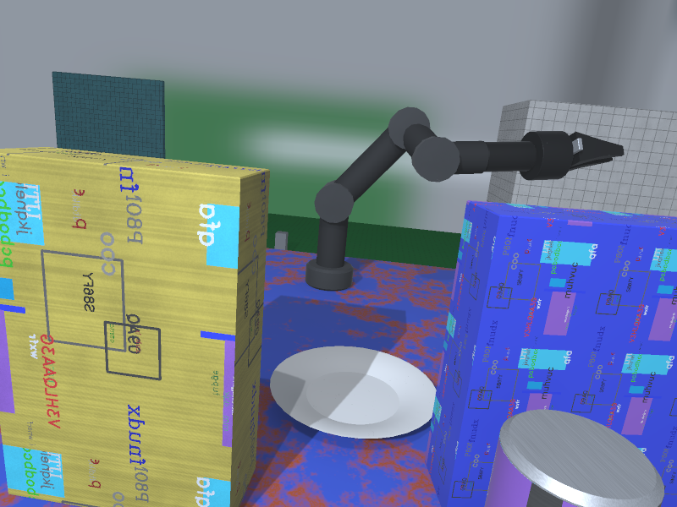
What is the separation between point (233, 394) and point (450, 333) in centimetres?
15.7

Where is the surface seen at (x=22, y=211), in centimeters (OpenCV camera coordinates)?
(-17.4, -2.3, 25.4)

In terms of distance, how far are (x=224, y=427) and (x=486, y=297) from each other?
6.85 inches

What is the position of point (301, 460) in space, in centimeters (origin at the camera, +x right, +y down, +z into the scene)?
(-2.9, 16.3, 36.3)

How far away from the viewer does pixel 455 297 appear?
328 millimetres

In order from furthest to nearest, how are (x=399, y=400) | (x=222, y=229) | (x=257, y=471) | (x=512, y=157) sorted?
1. (x=512, y=157)
2. (x=399, y=400)
3. (x=257, y=471)
4. (x=222, y=229)

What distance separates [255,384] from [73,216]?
155mm

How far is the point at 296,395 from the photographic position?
432mm

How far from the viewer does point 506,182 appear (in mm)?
2164

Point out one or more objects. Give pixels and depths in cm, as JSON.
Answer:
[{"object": "plate", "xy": [353, 392], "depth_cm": 45.6}, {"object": "box", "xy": [129, 327], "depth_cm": 26.5}]

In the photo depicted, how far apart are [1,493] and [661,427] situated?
1.458 feet

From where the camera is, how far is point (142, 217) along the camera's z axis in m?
0.247

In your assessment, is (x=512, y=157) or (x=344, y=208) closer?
(x=512, y=157)

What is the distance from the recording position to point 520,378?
0.295m

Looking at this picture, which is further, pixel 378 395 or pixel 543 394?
pixel 378 395

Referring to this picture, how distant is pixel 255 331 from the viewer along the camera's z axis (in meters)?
0.301

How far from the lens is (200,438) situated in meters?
0.278

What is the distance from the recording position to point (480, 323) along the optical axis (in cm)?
28.2
